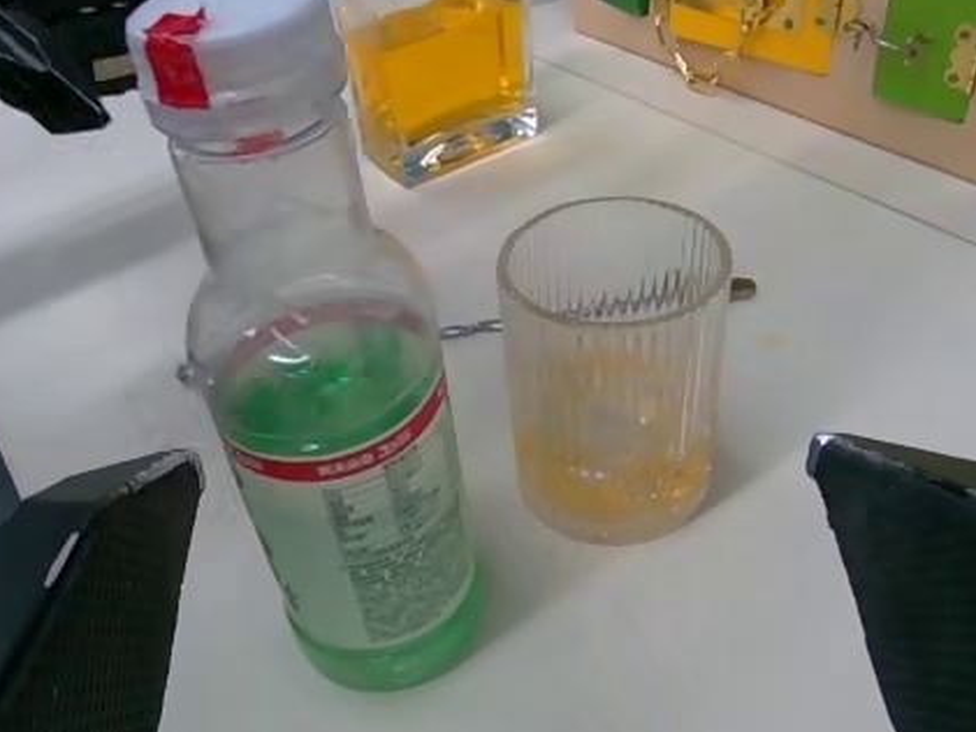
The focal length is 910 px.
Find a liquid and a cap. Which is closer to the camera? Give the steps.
Liquid: at (439, 68), depth ≈ 47.1 cm
Cap: at (239, 54), depth ≈ 15.6 cm
Comparison: 15.6 < 47.1
Closer to the camera: cap
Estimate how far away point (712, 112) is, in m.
0.507
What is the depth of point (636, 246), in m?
0.291
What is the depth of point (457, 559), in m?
0.261
